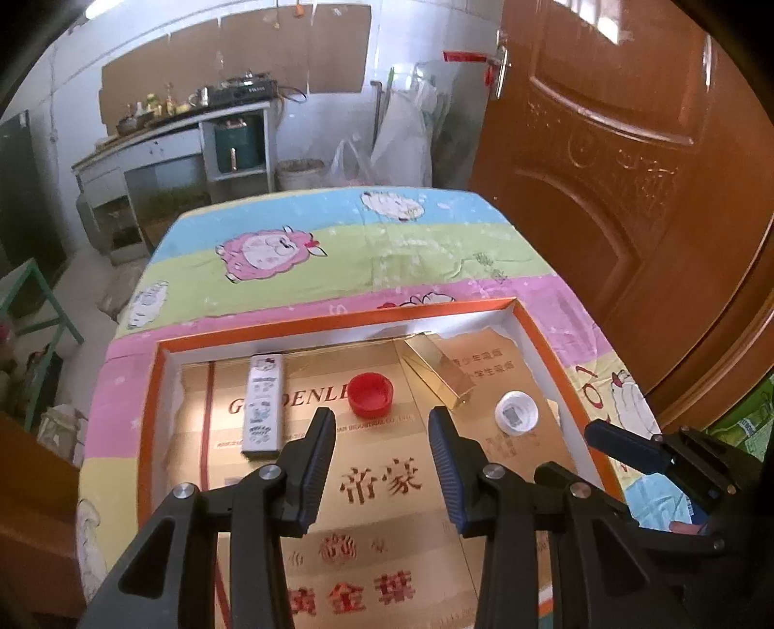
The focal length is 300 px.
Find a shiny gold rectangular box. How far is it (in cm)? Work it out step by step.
Location: (438, 370)
Endpoints: (423, 381), (448, 358)
Span in pixels = sqrt((448 - 423)**2 + (381 - 358)**2) = 34 px
Physical span ~ 2.4 cm
Depth = focal length * physical span / span in pixels = 300 * 2.4 / 34 = 21.2 cm
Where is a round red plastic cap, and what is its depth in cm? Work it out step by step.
Location: (370, 396)
Endpoints: (346, 396), (393, 396)
Span in pixels = 393 - 346 = 47 px
Physical span ~ 3.1 cm
Depth = focal length * physical span / span in pixels = 300 * 3.1 / 47 = 19.8 cm
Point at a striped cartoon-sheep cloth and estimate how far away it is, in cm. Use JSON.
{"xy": [339, 242], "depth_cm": 33.2}
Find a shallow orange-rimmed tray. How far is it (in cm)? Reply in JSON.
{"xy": [335, 321], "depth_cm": 21.3}
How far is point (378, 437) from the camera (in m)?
0.183
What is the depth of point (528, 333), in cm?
23.0
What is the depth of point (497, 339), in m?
0.244
